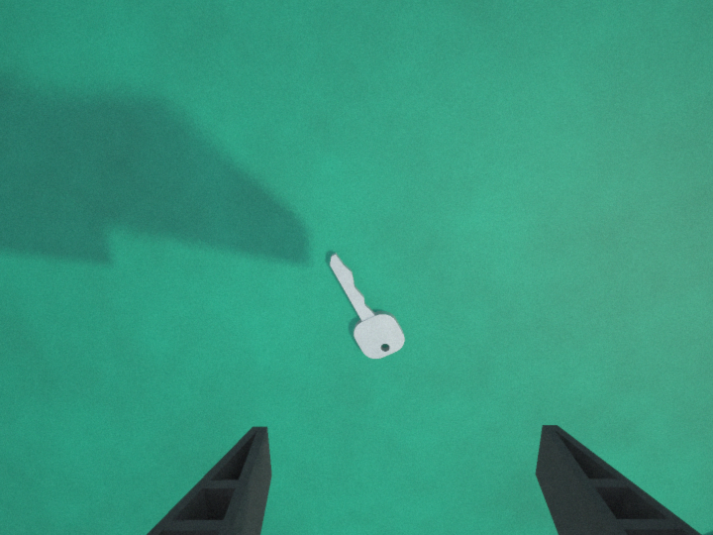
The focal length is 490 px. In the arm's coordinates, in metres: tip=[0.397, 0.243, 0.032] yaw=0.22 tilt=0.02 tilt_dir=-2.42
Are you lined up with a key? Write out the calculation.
Key: pixel (369, 321)
Where the gripper would land: (390, 303)
Error right in the image: about -0.010 m
Error up in the image: about -0.007 m
Image right, in the arm's axes = (cos(yaw), sin(yaw)) = (cos(0.22), sin(0.22)) = (0.976, 0.218)
Image up, in the arm's axes = (-sin(yaw), cos(yaw)) = (-0.218, 0.976)
Move = error right * image right + error up * image up = -0.010 * (0.976, 0.218) + (-0.007) * (-0.218, 0.976) = (-0.008, -0.009) m
Target = tip + move = (0.397, 0.243) + (-0.008, -0.009) = (0.389, 0.234) m
Length of the move = sqrt((-0.008)^2 + (-0.009)^2) = 0.012 m
Lined up (within 0.02 m)? 0.012 < 0.02, so yes
